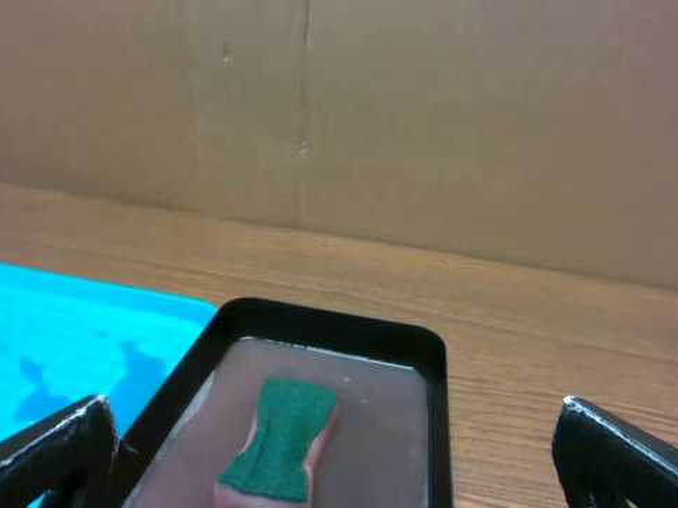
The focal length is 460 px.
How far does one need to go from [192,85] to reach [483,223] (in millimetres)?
422

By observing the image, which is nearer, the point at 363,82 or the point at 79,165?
the point at 363,82

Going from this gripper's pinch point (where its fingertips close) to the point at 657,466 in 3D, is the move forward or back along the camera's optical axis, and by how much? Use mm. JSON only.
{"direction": "back", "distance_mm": 28}

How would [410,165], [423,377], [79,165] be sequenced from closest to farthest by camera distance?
[423,377], [410,165], [79,165]

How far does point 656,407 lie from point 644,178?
11.25 inches

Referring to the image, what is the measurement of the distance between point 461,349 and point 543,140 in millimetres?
281

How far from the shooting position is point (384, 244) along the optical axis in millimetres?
635

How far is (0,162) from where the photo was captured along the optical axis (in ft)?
2.42

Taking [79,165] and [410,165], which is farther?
[79,165]

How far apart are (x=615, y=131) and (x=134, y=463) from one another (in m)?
0.57

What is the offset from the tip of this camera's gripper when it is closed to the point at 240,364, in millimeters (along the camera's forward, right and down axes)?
(279, -79, 56)

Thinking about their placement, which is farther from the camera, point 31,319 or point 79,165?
point 79,165

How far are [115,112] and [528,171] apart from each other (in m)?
0.56

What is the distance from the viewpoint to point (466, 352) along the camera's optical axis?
1.398 ft

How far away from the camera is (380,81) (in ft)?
1.79

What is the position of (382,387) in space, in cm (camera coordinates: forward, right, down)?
(36.6, 3.4, 10.6)

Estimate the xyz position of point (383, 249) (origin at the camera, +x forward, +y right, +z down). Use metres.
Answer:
(0.619, 0.060, -0.007)

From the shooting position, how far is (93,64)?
0.61m

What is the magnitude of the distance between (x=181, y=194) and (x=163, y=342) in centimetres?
33.7

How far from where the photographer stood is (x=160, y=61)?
58.8 centimetres

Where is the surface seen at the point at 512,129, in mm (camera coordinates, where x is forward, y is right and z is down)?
(543, 205, -148)

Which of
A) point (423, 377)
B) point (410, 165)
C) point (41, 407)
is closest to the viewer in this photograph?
point (41, 407)

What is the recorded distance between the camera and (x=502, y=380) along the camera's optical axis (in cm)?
39.5

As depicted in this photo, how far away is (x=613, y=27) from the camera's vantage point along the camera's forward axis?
0.48 m

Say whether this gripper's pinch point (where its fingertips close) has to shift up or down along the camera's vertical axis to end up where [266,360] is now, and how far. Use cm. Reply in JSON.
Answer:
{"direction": "down", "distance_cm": 5.4}

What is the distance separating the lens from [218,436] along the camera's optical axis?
307 mm

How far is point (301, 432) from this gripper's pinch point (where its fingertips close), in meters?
0.22
